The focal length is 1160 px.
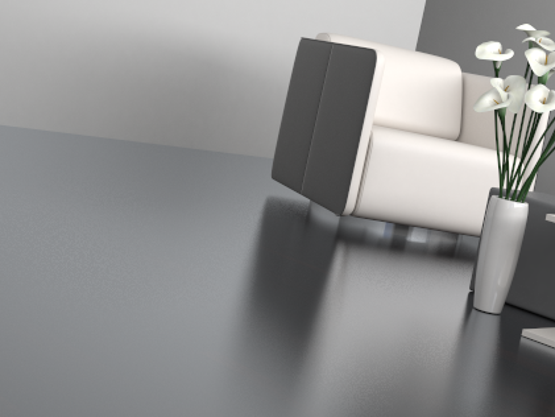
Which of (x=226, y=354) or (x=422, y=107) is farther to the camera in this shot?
(x=422, y=107)

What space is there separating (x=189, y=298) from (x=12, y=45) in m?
2.90

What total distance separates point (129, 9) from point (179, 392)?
3861 mm

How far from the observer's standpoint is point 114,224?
11.1ft

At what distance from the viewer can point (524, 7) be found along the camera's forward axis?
26.7 ft

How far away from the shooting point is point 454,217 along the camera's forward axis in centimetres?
430

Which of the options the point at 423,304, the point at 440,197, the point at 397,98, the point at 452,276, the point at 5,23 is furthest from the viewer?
the point at 5,23

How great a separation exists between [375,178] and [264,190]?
2.74 feet

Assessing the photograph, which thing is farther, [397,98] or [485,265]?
[397,98]

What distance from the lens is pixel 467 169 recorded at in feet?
14.1

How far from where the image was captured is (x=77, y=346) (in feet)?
6.94

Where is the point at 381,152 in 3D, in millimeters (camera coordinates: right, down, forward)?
(373, -199, 4167)

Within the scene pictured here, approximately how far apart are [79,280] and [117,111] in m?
3.16

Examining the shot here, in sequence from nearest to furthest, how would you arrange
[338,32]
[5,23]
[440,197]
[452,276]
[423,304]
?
[423,304] → [452,276] → [440,197] → [5,23] → [338,32]

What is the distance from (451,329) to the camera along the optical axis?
2.90m

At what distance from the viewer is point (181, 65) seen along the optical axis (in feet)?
19.3

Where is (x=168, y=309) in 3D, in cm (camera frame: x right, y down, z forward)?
(-23, 21, 252)

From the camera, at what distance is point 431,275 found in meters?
3.65

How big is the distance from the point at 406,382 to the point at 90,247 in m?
1.01

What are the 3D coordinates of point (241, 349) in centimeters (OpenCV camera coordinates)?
(-7, 27, 232)

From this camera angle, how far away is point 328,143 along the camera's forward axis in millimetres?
4380

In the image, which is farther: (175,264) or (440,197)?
(440,197)

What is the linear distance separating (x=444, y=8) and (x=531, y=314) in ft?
18.6
